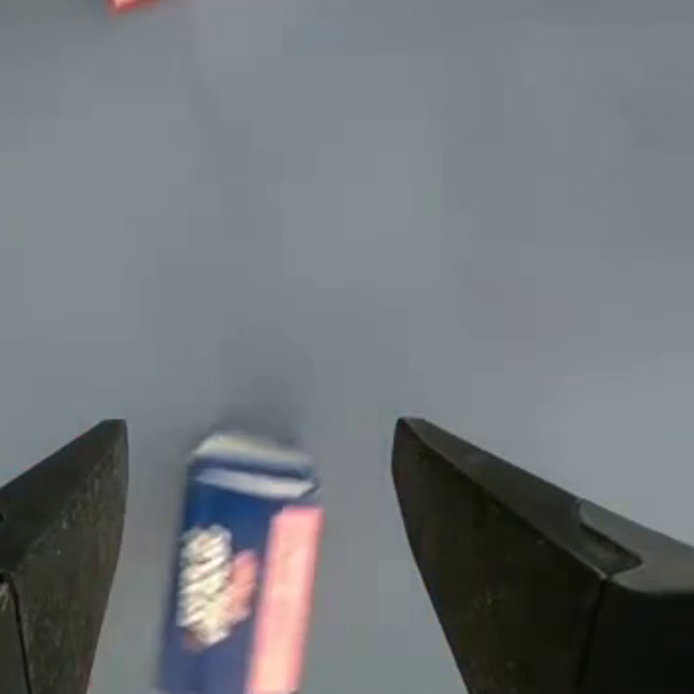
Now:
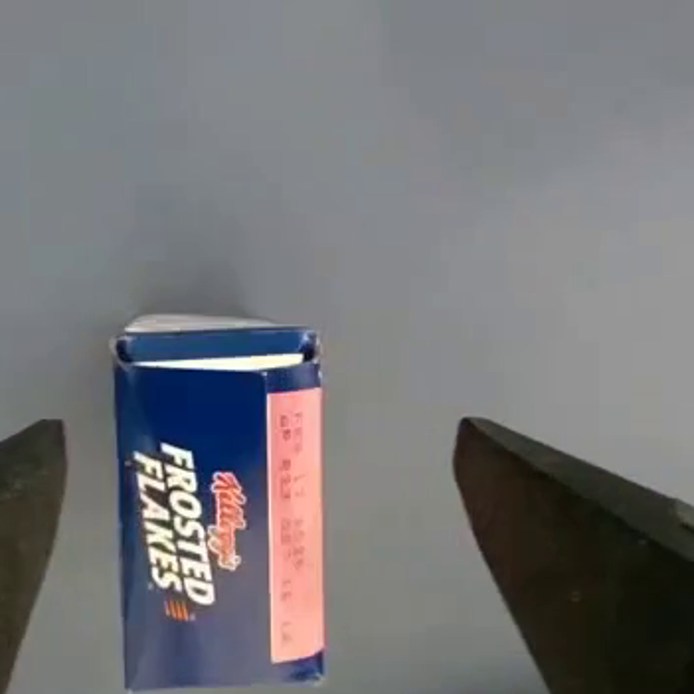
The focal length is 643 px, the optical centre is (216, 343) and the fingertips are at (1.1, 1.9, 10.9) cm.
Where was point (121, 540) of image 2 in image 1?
[168, 589]
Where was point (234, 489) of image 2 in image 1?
[249, 566]
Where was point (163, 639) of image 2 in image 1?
[184, 660]
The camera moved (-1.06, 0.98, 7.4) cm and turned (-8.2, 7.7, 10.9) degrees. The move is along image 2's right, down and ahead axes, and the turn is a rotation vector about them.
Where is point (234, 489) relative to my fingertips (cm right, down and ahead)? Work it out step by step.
Match in image 1: (249, 566)
Lens distortion: small
Corrected for the turn = (249, 566) rotated by (8.2, -7.7, -10.9) degrees = (195, 466)
Disparity in x = 195 − 234 = -39 px
Pixels from centre = 195 − 216 = -21 px
Depth = (focal length × move right − pixels from centre × move ahead) / disparity = (643 × (-1.06) − (-21) × 7.4) / (-39) = (-681.58 − (-155.4)) / (-39) = -526.18 / (-39) = 13.5 cm
Right of the camera = (x − centre x) × depth / focal length = (234 − 216) × 13.5 / 643 = 0.4 cm
Down from the camera = (y − centre y) × depth / focal length = (489 − 343) × 13.5 / 643 = 3.1 cm
Offset = (right, down, depth) − fingertips = (0.4, 3.1, 13.5) − (1.1, 1.9, 10.9) = (-0.7, 1.2, 2.6) cm
Between the fingers? no
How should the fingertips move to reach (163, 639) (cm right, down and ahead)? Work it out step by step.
Match in image 1: (184, 660)
Lens distortion: small
Corrected for the turn = (184, 660) rotated by (8.2, -7.7, -10.9) degrees = (151, 563)
Disparity in y = 563 − 639 = -76 px
Pixels from centre = 563 − 343 = 220 px
Depth = (focal length × move down − pixels from centre × move ahead) / disparity = (643 × 0.98 − 220 × 7.4) / (-76) = (630.14 − 1628) / (-76) = -997.86 / (-76) = 13.1 cm
Right of the camera = (x − centre x) × depth / focal length = (163 − 216) × 13.1 / 643 = -1.1 cm
Down from the camera = (y − centre y) × depth / focal length = (639 − 343) × 13.1 / 643 = 6.0 cm
Offset = (right, down, depth) − fingertips = (-1.1, 6.0, 13.1) − (1.1, 1.9, 10.9) = (-2.2, 4.1, 2.2) cm
Between the fingers? no
